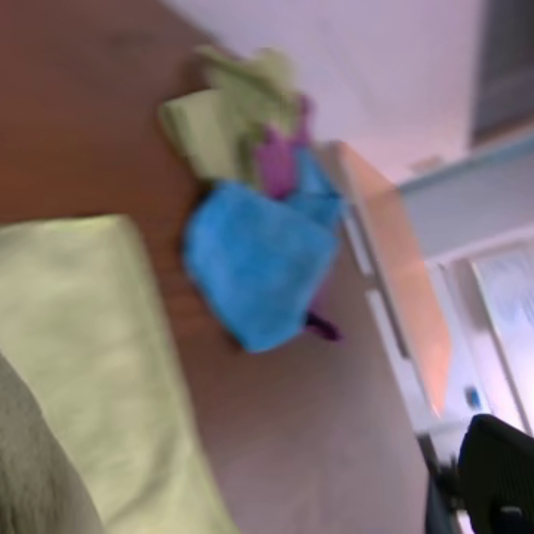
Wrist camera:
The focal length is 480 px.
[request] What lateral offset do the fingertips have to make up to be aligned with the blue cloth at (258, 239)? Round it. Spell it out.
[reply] Two centimetres right.
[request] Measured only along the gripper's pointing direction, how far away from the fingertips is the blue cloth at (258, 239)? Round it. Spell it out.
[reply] Thirty-six centimetres.
